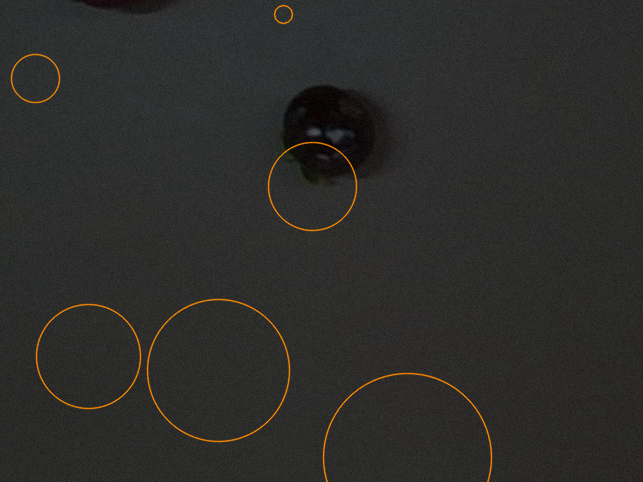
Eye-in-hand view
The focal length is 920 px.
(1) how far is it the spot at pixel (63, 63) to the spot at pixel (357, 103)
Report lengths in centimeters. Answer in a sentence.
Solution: The straight-line distance between the spot at pixel (63, 63) and the spot at pixel (357, 103) is 23 cm.
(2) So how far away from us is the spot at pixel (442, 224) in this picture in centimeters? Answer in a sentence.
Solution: The image puts the spot at pixel (442, 224) at a depth of 63 cm.
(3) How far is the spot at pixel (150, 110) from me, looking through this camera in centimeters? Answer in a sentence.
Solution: From where the picture was taken, the spot at pixel (150, 110) is about 68 cm away.
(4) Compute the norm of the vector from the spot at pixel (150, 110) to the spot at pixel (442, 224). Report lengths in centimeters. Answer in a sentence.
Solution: distance from the spot at pixel (150, 110) to the spot at pixel (442, 224) is roughly 22 cm
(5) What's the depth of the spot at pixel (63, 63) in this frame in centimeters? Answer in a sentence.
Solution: The z-distance from the camera to the spot at pixel (63, 63) is 69 cm.
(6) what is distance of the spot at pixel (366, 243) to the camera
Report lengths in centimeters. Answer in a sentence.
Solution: The range from the camera to the spot at pixel (366, 243) is 65 cm.
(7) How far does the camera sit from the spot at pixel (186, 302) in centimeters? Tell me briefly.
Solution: The depth of the spot at pixel (186, 302) is 69 cm.
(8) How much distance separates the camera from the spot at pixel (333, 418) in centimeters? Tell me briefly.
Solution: The depth of the spot at pixel (333, 418) is 68 cm.
